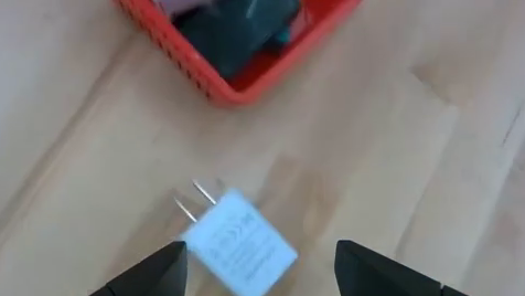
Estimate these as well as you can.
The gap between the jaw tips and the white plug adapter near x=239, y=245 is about 0.06 meters.
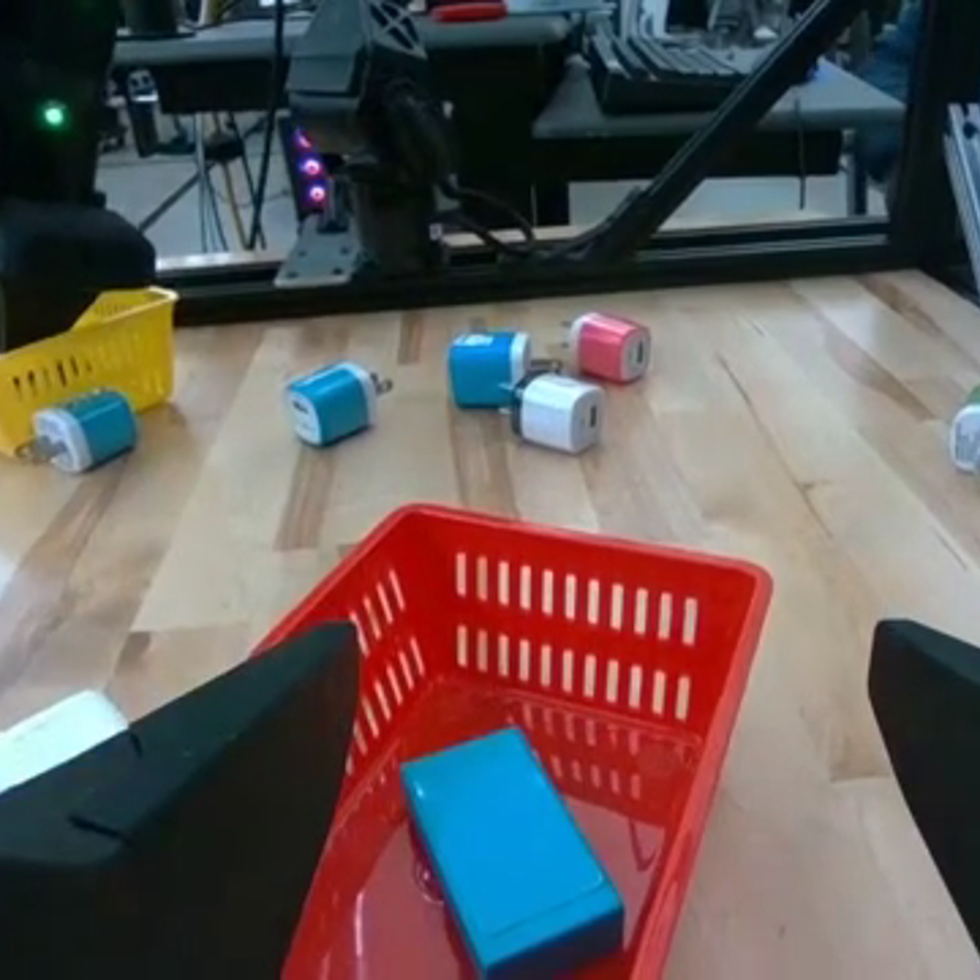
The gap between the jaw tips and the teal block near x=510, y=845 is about 0.12 meters.
